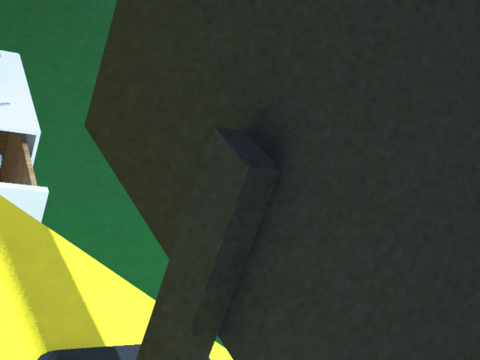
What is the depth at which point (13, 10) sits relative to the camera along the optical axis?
13.852 feet

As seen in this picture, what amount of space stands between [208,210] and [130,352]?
24.3 cm

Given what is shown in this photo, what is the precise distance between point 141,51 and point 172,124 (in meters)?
0.09

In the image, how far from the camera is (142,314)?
858 millimetres

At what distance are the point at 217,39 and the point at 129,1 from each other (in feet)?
0.56

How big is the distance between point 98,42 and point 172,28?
3.60m

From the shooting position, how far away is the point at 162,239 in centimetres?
71.7

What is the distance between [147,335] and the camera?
0.68 m

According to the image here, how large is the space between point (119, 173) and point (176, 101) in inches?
4.81

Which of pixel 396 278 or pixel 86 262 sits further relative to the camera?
pixel 86 262

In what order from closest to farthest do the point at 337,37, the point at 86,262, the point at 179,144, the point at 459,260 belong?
the point at 459,260, the point at 337,37, the point at 179,144, the point at 86,262

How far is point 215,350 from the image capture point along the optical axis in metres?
0.84

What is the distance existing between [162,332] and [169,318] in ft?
0.05

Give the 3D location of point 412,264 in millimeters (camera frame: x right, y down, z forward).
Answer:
(93, 46, 466)

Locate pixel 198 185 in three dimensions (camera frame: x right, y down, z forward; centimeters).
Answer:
(-3.0, 0.4, 61.5)

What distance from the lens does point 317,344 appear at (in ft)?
1.75

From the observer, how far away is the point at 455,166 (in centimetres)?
44.3

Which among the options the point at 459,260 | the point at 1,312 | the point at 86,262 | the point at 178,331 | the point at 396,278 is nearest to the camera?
the point at 459,260

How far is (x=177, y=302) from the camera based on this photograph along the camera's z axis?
63.5 centimetres

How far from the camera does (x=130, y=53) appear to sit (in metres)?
0.78

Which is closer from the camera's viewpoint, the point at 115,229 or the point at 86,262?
the point at 86,262

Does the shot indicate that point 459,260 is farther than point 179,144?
No

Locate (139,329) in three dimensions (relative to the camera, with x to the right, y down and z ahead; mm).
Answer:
(-97, 145, 836)
